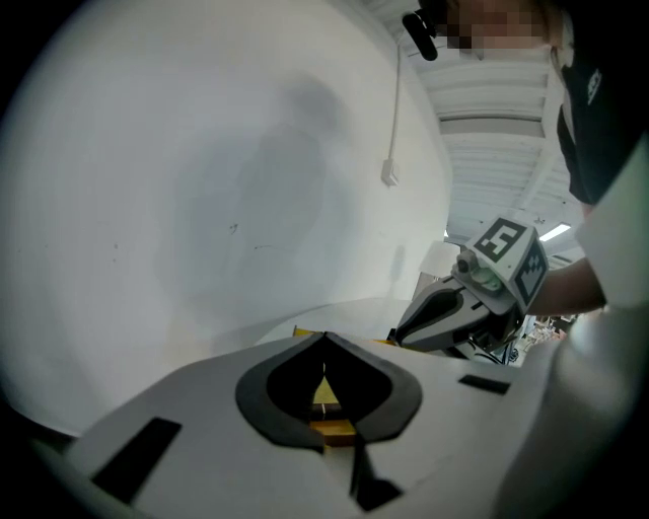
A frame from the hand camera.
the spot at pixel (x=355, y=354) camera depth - 7.4cm
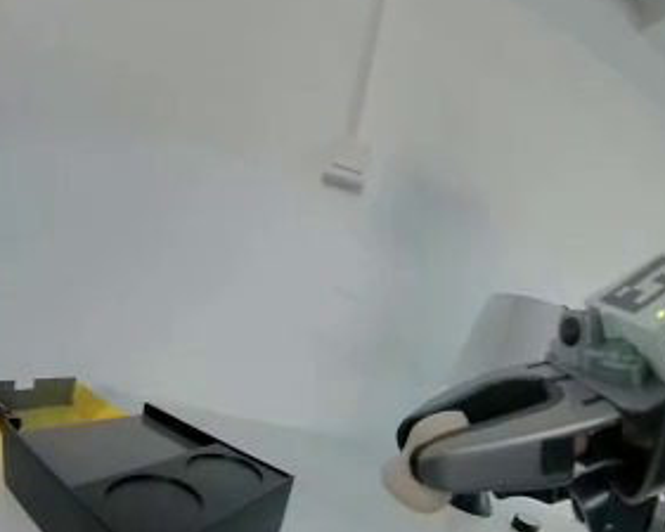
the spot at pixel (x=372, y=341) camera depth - 77.9cm
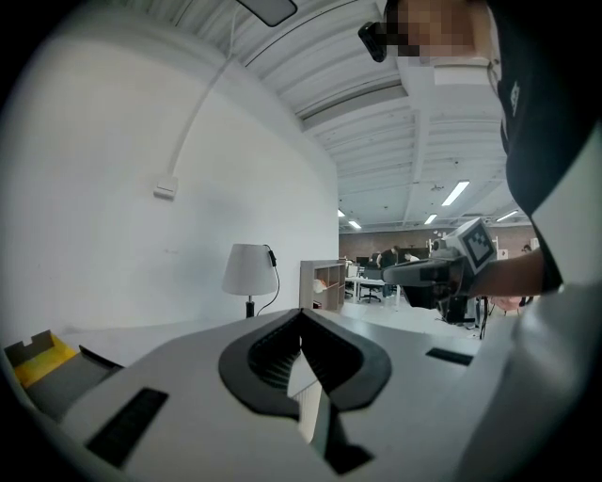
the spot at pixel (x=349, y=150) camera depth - 181.7cm
